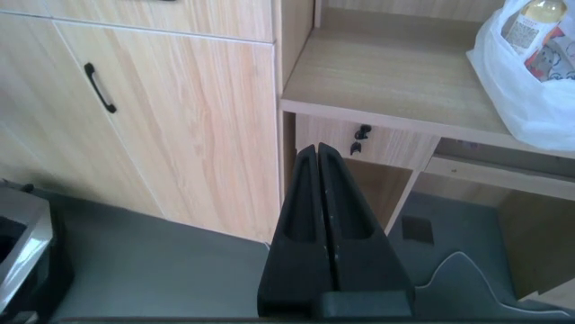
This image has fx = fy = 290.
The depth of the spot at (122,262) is 95 centimeters.
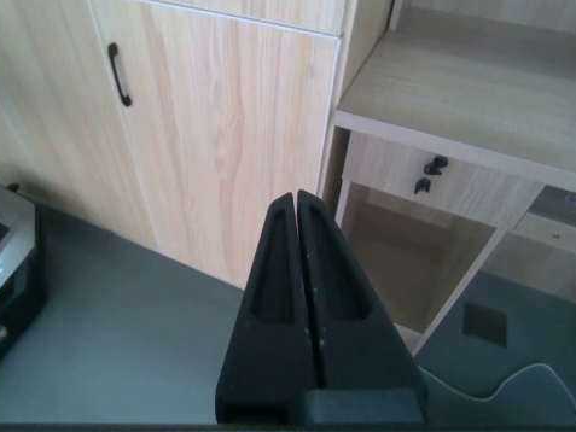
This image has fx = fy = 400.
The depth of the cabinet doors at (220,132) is 68 centimeters.
